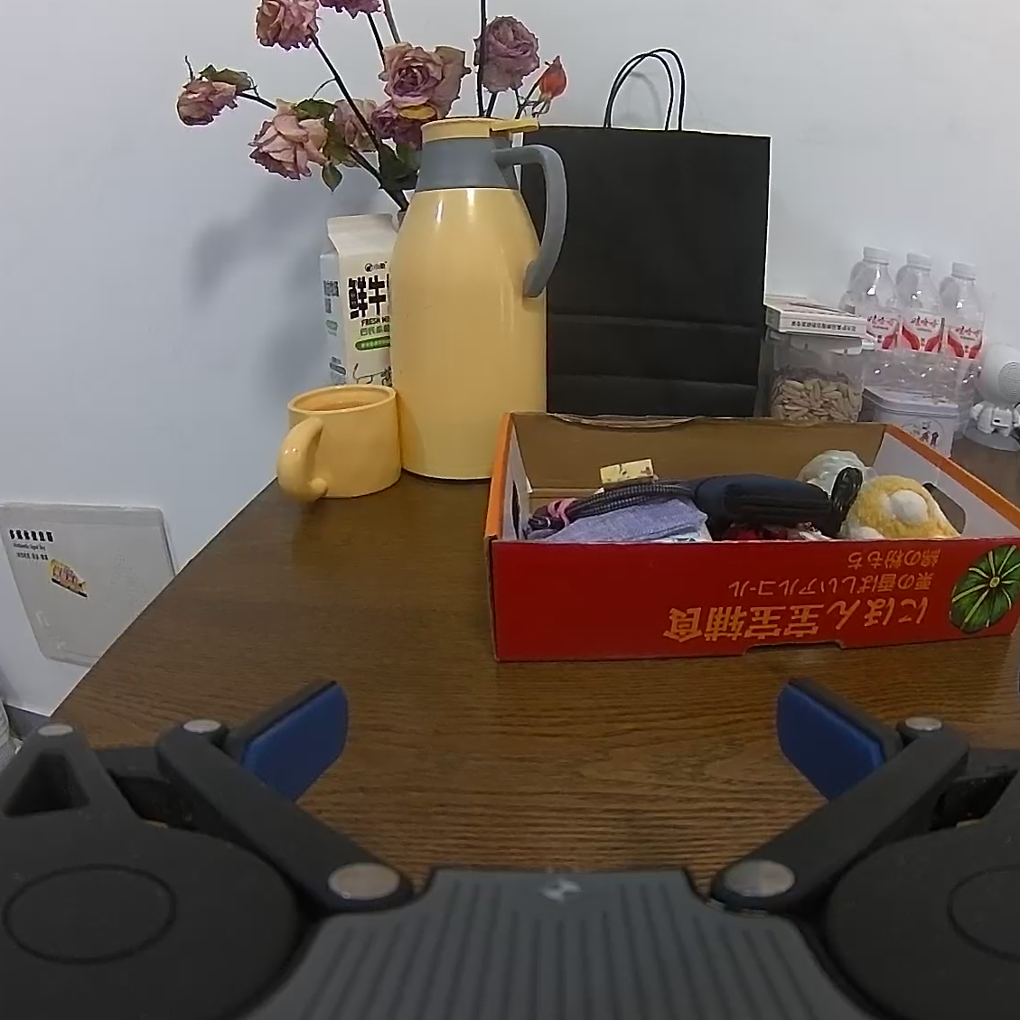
Looking at the dark blue pouch and the black paper bag, what sits nearer the lens is the dark blue pouch.
The width of the yellow thermos jug is 5.3 in.
Of the red cardboard box and the yellow thermos jug, the one farther from the camera is the yellow thermos jug.
In camera coordinates, the yellow mug has a depth of 20.9 in.
